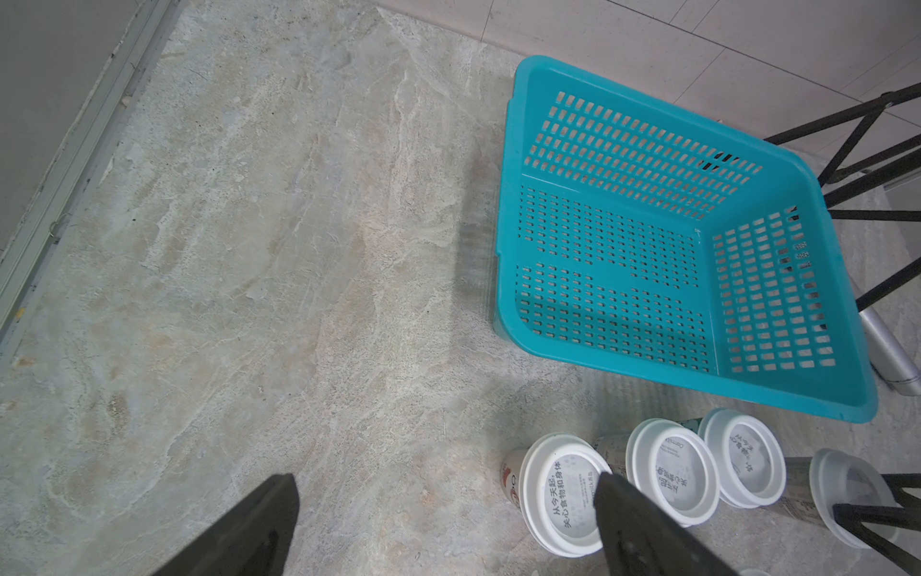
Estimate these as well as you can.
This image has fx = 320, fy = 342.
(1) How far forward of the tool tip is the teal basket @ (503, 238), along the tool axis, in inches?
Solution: 6.3 inches
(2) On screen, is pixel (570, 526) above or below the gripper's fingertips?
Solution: below
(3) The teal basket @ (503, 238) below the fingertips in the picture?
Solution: no
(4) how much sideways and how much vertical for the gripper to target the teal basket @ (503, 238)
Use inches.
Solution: right: 1.5 inches / up: 0.8 inches
